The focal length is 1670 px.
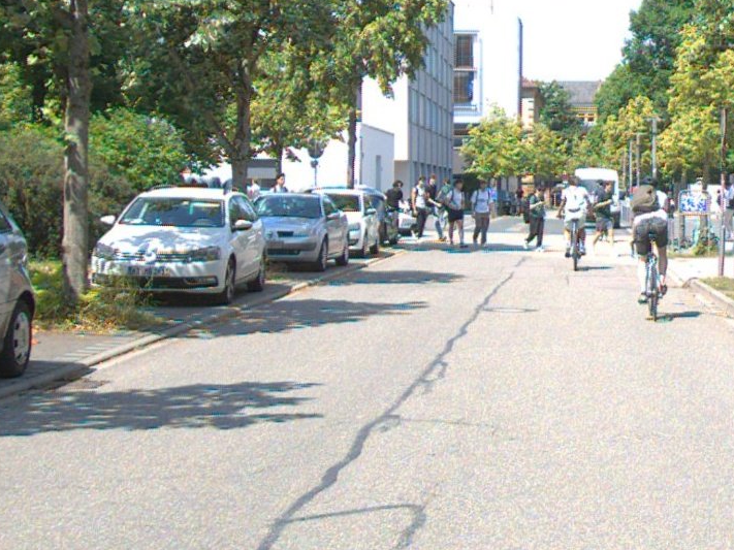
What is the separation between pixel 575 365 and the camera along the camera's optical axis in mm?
14847

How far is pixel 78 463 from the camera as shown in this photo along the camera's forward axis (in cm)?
979

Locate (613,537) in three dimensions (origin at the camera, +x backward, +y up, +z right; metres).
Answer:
(-7.33, -1.10, 1.08)

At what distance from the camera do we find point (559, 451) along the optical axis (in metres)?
9.85

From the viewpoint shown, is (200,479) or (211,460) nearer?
(200,479)

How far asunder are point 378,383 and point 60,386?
8.44 ft

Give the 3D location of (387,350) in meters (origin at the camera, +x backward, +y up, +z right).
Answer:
(-16.55, -0.70, 0.21)

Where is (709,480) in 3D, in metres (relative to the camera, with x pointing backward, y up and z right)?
(-8.73, -1.05, 1.80)

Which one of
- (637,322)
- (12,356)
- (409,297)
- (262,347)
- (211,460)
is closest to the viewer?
(211,460)

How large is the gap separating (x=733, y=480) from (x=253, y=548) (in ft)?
9.21

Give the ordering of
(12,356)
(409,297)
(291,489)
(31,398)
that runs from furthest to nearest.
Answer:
(409,297), (12,356), (31,398), (291,489)

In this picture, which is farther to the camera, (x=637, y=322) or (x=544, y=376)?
(x=637, y=322)

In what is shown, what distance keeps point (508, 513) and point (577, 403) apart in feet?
13.9

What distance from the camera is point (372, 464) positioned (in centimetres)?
946

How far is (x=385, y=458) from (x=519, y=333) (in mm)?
8818

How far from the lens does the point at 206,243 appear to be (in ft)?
73.3

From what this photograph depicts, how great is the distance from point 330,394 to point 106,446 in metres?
2.76

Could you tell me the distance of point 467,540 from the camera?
7367 millimetres

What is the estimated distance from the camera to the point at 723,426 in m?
10.8

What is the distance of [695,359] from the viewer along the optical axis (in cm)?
1533

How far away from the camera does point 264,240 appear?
25318 millimetres

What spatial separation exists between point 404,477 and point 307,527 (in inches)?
55.0
